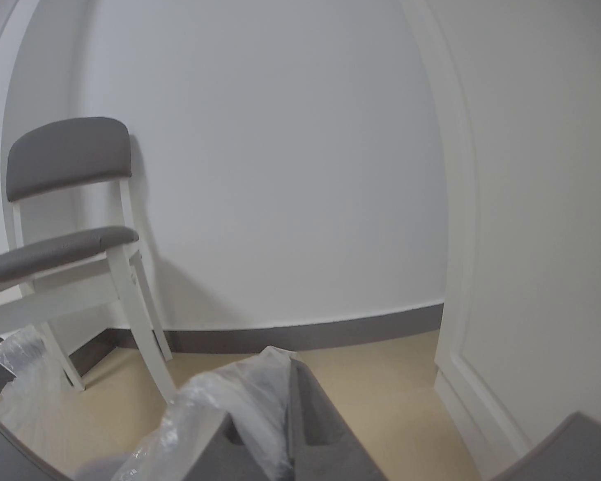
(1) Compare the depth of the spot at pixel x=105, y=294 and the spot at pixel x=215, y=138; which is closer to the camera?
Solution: the spot at pixel x=105, y=294
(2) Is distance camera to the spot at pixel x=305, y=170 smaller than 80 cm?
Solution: yes
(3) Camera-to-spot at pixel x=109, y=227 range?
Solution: approx. 22.1 cm
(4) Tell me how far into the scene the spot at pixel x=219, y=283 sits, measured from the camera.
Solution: approx. 56.1 cm
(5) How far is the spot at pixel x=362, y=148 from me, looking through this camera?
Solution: approx. 50.3 cm
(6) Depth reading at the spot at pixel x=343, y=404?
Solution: approx. 38.7 cm
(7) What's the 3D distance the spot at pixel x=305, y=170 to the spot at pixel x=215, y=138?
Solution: approx. 25.3 cm
